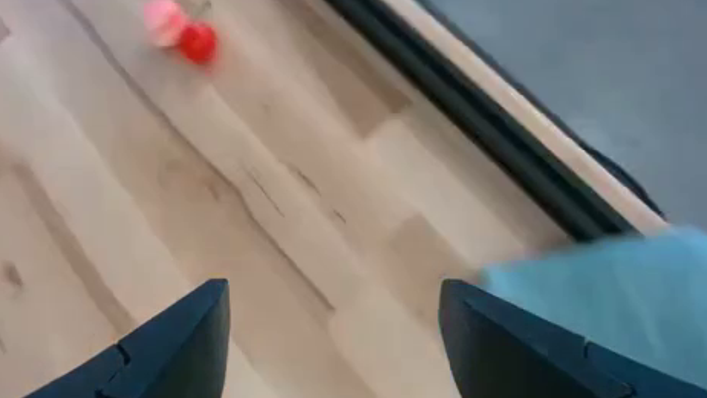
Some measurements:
Query: How far back from the lens is the surface at (103, 121)? Reply in plain English.
Result: Looks like 0.327m.
Query: As seen in the photo, which lies farther from the camera: the surface at (635, 112) or the surface at (107, 236)? Reply in plain English.
Result: Probably the surface at (635, 112).
Query: Which of the two, the surface at (441, 3) or the surface at (57, 346), is further from the camera? Reply in plain English.
Result: The surface at (441, 3) is further away.
Query: Please tell me the depth of the surface at (507, 163) as seen from the camera. Reply in plain English.
Result: Looks like 0.298m.
Query: Does the surface at (413, 270) fall at a range of less than 0.5m from the camera? True or false?
Result: true
Query: Give me the direct distance from the surface at (413, 270) to the surface at (107, 236). Reply in plain English.
Result: Estimated: 0.192m.
